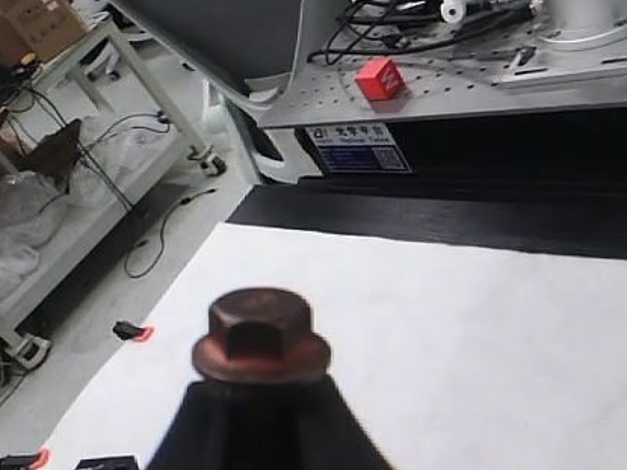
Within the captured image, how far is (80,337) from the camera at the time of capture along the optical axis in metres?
2.31

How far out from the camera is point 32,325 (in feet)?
8.21

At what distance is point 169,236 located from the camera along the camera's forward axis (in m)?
2.49

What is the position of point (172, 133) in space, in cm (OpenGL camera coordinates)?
(-50.3, 36.3, -261.2)

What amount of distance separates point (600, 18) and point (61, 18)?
2.10m

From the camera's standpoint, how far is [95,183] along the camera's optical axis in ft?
8.46

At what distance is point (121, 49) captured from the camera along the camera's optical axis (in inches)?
95.63

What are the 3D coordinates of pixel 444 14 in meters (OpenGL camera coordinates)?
(0.128, 0.216, -0.732)

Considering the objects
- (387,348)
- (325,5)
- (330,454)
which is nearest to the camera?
(330,454)

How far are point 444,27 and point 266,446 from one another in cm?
72.4

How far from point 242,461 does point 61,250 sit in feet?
8.17

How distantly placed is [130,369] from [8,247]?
1.98 meters

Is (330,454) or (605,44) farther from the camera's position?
(605,44)

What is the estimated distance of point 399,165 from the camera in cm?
76.1

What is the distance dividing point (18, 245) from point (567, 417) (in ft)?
7.73

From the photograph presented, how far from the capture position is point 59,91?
3.06m

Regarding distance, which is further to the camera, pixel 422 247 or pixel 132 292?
pixel 132 292

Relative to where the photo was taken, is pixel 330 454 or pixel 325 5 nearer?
pixel 330 454

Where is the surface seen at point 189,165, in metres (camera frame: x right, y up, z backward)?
(-0.477, 0.268, -2.819)

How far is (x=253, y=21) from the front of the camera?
1274 mm

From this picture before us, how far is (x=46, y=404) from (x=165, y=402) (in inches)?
64.60

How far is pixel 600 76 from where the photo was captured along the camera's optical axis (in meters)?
0.59

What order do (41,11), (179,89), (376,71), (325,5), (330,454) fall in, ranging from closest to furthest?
(330,454) → (376,71) → (325,5) → (41,11) → (179,89)
